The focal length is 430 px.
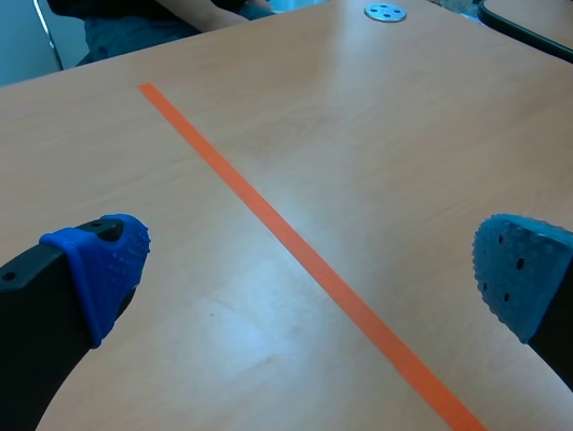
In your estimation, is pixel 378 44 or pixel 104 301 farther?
pixel 378 44

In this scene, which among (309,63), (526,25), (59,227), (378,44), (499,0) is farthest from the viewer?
(499,0)

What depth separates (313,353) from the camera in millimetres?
326

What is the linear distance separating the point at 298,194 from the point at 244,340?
17.1 centimetres

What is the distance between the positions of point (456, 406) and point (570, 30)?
2.508 ft

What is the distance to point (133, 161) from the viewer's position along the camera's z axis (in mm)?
462

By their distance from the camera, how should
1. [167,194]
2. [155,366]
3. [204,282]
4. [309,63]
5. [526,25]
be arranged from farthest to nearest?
[526,25], [309,63], [167,194], [204,282], [155,366]

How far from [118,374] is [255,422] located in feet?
0.347

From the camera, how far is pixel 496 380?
32.1 cm

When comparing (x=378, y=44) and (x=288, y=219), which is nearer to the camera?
(x=288, y=219)

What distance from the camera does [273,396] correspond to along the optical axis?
30.2 cm

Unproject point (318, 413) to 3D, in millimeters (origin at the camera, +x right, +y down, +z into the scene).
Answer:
(23, 138, 296)

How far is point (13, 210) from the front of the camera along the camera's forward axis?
1.327 ft

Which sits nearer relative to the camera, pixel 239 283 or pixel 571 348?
pixel 571 348

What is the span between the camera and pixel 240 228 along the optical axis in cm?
40.7

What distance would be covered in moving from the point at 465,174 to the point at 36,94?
1.771ft

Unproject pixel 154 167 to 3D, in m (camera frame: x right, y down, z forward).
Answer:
(-0.143, -0.052, 0.457)

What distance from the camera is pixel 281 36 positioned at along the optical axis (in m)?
0.688

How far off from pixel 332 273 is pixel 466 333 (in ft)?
0.389

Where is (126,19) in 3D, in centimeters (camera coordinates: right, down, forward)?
(-31.8, -39.0, 83.3)

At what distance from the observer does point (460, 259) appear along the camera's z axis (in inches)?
15.70

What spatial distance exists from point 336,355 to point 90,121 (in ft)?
1.298

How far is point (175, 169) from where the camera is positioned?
1.501 ft
